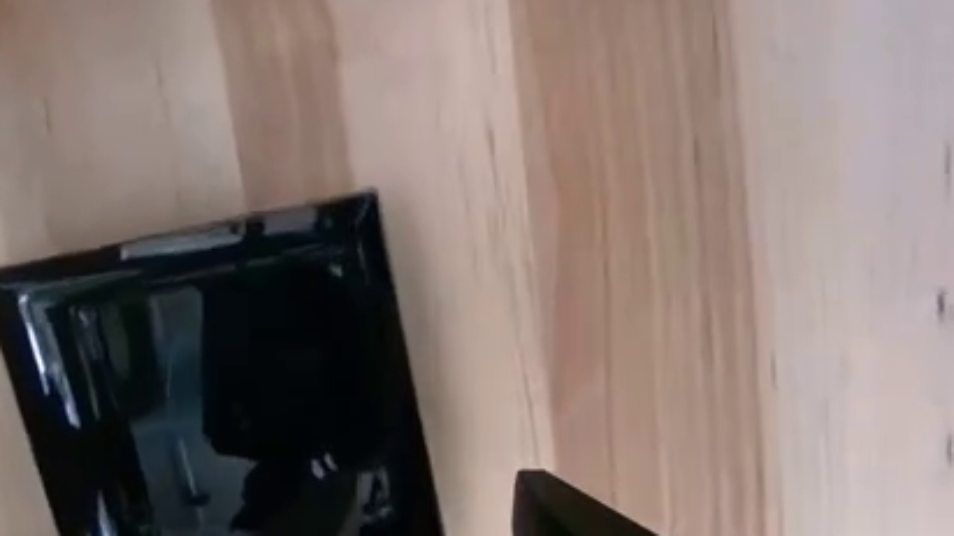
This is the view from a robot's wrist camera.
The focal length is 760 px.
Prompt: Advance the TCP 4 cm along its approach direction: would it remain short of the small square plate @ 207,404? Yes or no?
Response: No

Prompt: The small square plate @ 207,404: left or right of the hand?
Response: Left

